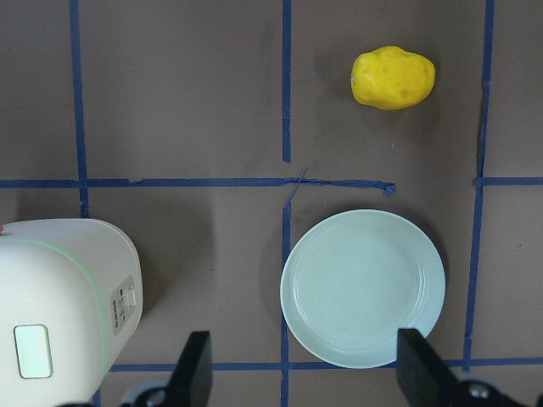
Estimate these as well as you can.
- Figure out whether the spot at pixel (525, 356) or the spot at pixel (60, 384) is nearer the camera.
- The spot at pixel (60, 384)
